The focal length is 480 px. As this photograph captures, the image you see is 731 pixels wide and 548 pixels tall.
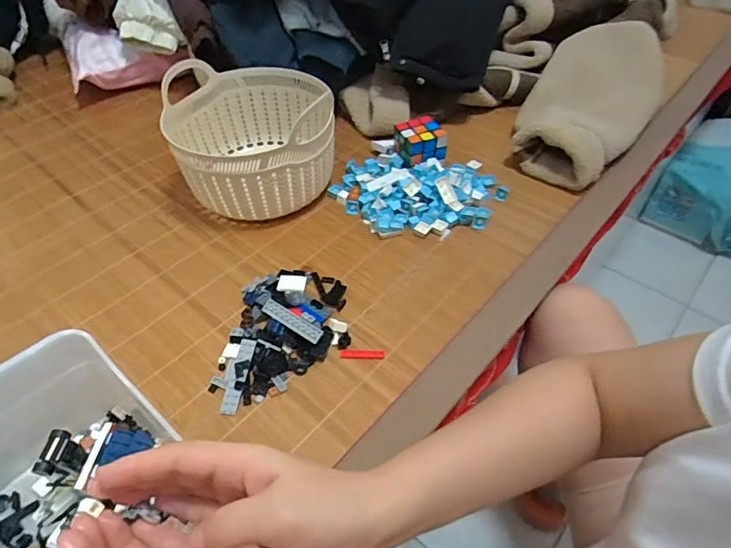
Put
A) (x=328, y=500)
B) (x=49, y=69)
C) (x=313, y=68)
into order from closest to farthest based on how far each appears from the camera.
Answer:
(x=328, y=500), (x=313, y=68), (x=49, y=69)

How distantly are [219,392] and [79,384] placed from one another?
0.408 ft

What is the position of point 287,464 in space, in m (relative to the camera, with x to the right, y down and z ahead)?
(-0.043, 0.105, 0.265)

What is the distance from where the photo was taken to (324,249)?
2.069 ft

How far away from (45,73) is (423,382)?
97.1 centimetres

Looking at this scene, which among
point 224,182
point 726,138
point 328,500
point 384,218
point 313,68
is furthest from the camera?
point 726,138

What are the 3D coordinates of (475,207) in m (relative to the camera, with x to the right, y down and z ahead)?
(0.151, -0.091, 0.662)

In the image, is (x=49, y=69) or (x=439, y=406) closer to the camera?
(x=439, y=406)

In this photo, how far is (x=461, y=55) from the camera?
933 millimetres

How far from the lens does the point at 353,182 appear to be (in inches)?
27.80

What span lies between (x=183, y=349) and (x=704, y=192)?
1320 millimetres

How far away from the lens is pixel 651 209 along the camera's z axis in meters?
1.290

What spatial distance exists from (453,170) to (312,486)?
0.543 metres

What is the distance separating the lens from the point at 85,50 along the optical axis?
0.867 metres

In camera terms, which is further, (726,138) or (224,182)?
(726,138)

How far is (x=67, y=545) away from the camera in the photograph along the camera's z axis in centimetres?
24.5

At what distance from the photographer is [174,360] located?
0.517 meters

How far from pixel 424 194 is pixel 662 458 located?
44.3 cm

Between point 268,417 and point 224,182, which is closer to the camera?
point 268,417

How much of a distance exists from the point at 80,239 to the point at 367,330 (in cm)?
41.3

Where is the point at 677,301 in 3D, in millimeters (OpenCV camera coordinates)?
(758, 68, 1171)

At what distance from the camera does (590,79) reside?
90.3 centimetres

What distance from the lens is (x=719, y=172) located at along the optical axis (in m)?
1.264
